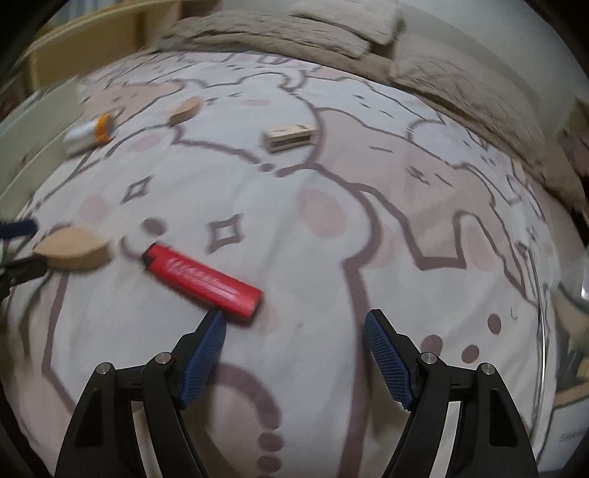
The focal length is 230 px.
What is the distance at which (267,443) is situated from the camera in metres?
0.08

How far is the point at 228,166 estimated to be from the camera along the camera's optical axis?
186 millimetres

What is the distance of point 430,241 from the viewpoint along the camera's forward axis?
175mm

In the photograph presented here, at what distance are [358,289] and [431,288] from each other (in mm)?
63

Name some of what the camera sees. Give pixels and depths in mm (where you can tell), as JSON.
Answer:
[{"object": "orange cap", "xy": [104, 129]}, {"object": "red lighter", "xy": [203, 279], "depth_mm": 114}, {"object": "wooden wedge", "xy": [186, 110], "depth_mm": 227}, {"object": "small wooden block", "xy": [291, 138], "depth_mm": 206}]

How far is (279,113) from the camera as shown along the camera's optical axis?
26.3cm

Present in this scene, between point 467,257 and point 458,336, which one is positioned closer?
point 458,336

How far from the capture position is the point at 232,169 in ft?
0.60

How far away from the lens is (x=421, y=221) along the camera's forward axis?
0.614ft

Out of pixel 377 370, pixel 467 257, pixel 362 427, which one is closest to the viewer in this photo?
pixel 362 427

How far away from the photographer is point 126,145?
0.20 m

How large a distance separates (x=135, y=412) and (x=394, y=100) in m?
0.62

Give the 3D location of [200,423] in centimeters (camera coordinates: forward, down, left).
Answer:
(8.1, 8.4, 4.7)

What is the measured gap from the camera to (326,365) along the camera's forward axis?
0.11 m

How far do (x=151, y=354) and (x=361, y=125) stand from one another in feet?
1.16

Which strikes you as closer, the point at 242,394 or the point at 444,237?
the point at 242,394

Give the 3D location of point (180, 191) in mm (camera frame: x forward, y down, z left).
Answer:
(162, -50, 94)

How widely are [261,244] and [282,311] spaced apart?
0.152ft
